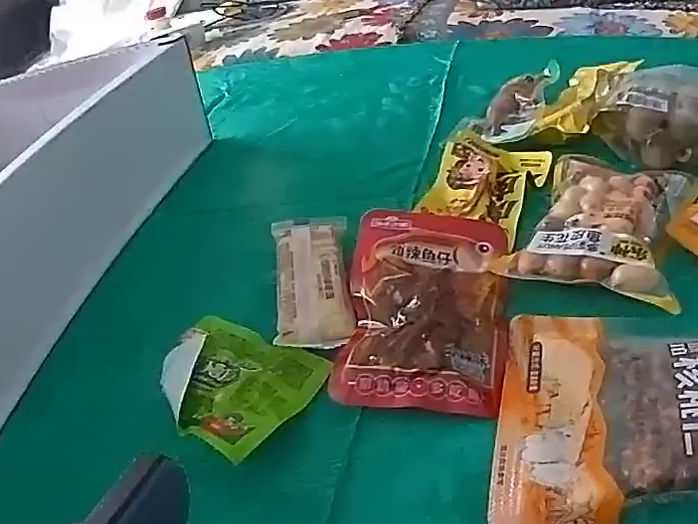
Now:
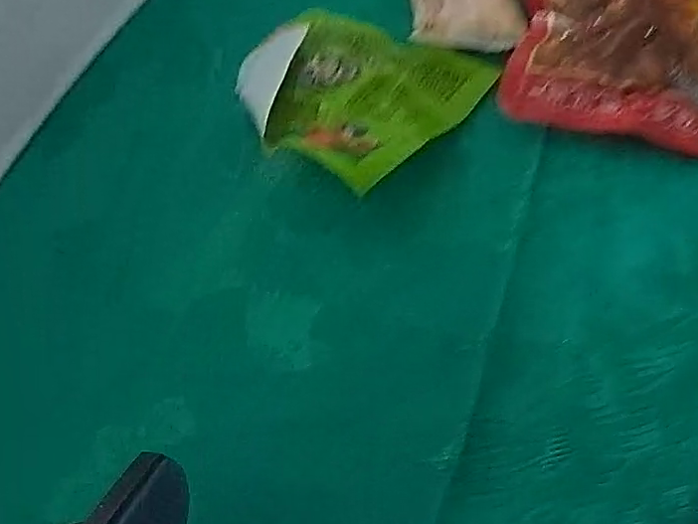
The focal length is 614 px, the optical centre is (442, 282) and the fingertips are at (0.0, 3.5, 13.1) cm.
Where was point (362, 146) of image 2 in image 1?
[239, 430]
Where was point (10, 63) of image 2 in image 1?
out of view
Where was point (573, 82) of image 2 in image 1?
[377, 372]
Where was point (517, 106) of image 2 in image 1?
[341, 393]
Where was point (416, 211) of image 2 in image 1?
[273, 472]
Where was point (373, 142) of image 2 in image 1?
[246, 427]
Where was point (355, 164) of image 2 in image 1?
[234, 444]
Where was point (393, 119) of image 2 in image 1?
[259, 408]
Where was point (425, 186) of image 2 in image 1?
[279, 455]
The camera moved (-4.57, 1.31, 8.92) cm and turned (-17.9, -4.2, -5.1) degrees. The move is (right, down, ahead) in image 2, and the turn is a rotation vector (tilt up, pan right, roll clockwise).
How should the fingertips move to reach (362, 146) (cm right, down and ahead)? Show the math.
Same point in image 1: (239, 430)
Lens distortion: too large to triangulate
Estimated depth ≈ 15.6 cm
Right of the camera = (x − centre x) × depth ÷ focal length = (362 − 442) × 15.6 ÷ 614 = -2.0 cm
Down from the camera = (y − centre y) × depth ÷ focal length = (146 − 282) × 15.6 ÷ 614 = -3.5 cm
Offset = (right, down, depth) − fingertips = (-2.0, -3.5, 15.6) − (0.0, 3.5, 13.1) = (-2.0, -7.0, 2.5) cm
Between the fingers? no
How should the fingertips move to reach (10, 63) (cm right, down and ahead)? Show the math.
Same point in image 1: out of view, so can't triangulate
Estimated depth ≈ 18.0 cm
Right of the camera ≈ -16.5 cm
Down from the camera ≈ -8.4 cm
Offset = (right, down, depth) − fingertips = (-16.5, -8.4, 18.0) − (0.0, 3.5, 13.1) = (-16.5, -11.9, 4.9) cm
Between the fingers? no
